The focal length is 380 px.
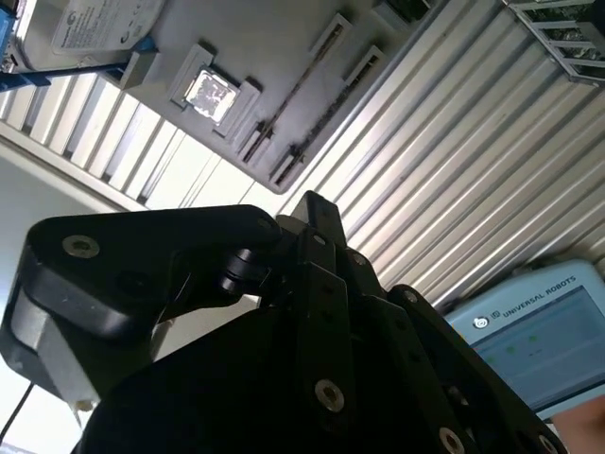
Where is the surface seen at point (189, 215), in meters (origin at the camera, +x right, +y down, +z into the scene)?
(-0.031, -0.003, 0.102)

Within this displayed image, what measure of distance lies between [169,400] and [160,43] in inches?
12.57

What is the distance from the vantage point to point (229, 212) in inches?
4.32

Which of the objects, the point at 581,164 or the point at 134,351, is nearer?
the point at 134,351

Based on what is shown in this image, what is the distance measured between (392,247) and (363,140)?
0.407 ft

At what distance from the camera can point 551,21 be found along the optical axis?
0.865 feet

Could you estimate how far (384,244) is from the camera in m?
0.404

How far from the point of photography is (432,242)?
0.403m

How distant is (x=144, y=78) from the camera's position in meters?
0.319

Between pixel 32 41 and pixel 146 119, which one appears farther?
pixel 146 119

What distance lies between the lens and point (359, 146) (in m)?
0.353

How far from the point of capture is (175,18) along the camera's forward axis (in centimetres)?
29.8

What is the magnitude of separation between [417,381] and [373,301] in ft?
0.091

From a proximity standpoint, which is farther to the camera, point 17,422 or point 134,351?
point 17,422

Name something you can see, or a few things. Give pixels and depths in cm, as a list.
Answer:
- pendant screen [544,331]: 41.8 cm

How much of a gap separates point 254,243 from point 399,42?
0.885 feet

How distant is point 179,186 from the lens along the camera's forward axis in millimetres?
376

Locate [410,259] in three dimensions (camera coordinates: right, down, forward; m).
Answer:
(0.120, 0.037, 0.412)
